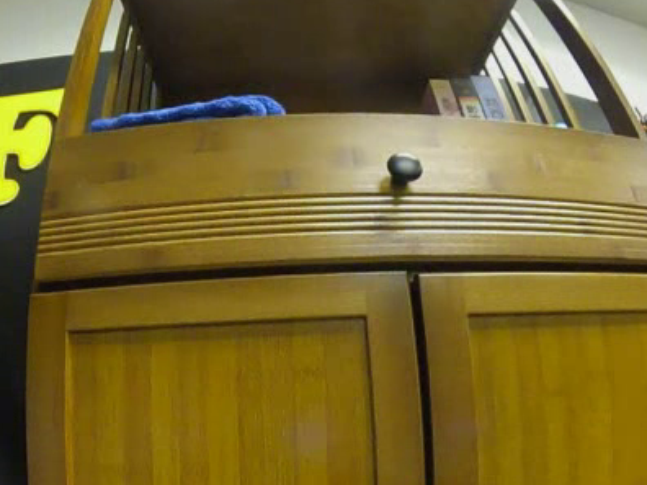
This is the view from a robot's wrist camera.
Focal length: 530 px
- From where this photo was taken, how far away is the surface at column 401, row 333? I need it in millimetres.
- 364 mm
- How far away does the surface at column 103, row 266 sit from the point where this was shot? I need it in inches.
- 14.4 in
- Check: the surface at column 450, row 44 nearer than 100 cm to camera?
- Yes
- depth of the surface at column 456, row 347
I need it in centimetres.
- 36.0 cm
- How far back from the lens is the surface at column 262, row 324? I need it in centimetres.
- 35.8 cm
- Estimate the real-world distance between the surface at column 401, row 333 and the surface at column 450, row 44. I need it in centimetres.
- 69.1 cm
